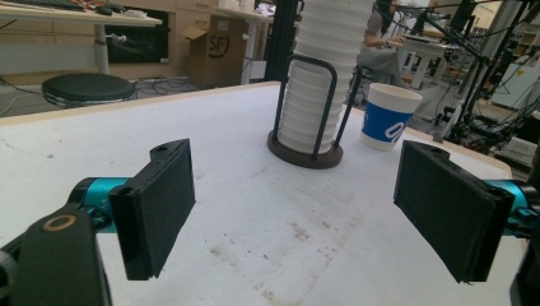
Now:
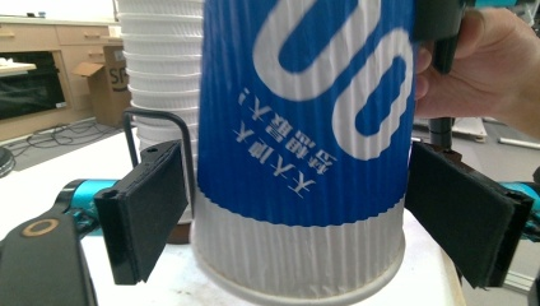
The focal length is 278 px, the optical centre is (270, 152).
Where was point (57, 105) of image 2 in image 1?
[161, 60]
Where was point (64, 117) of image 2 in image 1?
[163, 72]
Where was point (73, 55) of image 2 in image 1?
[183, 19]
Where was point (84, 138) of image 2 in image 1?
[177, 92]
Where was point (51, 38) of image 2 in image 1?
[171, 1]
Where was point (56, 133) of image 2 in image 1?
[156, 83]
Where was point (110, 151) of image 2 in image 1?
[235, 95]
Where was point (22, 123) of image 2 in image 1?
[133, 69]
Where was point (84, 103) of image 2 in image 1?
[182, 63]
